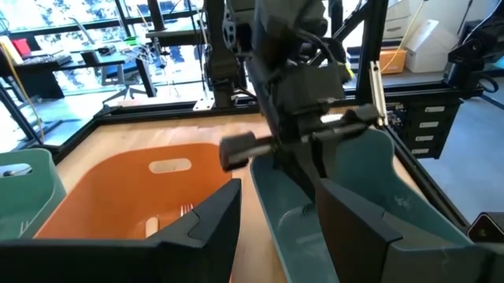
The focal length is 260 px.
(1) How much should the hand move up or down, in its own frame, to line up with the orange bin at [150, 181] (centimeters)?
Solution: You'd move 12.4 centimeters down.
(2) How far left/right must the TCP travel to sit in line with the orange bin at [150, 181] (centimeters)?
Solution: About 16.4 centimeters left.
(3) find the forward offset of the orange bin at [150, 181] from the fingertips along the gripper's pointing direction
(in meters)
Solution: Still 0.235 meters.
